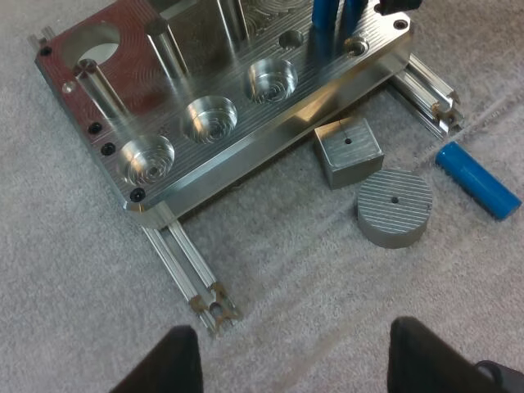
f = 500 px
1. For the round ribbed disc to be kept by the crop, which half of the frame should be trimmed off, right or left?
Left
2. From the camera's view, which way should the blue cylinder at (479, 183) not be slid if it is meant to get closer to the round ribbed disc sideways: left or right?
Right
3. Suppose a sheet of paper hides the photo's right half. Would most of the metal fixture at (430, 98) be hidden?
Yes
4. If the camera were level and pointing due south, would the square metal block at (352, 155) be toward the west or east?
West
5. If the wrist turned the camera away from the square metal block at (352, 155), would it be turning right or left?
Left
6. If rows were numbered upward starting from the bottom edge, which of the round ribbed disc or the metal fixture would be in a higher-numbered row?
The metal fixture
